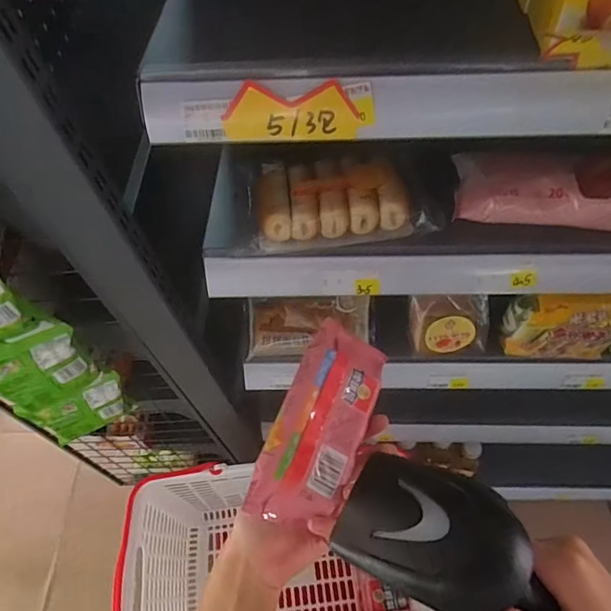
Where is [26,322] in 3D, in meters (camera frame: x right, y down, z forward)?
(-0.271, 0.017, 0.479)

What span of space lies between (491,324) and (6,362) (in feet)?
1.96

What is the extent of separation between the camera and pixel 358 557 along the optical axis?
27.7cm

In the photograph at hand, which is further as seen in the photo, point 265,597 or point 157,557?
point 157,557

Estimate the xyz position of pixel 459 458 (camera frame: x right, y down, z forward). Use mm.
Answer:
(333, 332, 1064)

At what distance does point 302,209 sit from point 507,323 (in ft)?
1.13

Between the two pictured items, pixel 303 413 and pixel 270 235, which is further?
pixel 270 235

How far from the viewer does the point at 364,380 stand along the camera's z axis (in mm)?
390

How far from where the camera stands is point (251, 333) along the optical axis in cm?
71.8

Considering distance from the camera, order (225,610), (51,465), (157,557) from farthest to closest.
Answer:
(51,465) → (157,557) → (225,610)

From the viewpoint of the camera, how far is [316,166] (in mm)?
536

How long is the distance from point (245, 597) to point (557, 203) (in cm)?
45.0

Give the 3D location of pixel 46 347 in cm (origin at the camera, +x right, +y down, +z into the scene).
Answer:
(-28.0, 4.5, 53.2)

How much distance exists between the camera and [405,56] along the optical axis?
690 millimetres

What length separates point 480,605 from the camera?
0.805ft

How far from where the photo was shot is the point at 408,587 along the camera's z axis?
25.5cm

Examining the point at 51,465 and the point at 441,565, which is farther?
the point at 51,465

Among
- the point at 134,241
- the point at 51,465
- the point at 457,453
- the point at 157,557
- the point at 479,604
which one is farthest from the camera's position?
the point at 51,465

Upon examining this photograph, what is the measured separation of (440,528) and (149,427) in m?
0.82

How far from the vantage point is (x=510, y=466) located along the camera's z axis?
1.55 m

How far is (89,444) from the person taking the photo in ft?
3.16

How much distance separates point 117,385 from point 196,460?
0.54 m

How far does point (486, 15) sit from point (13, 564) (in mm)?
1540
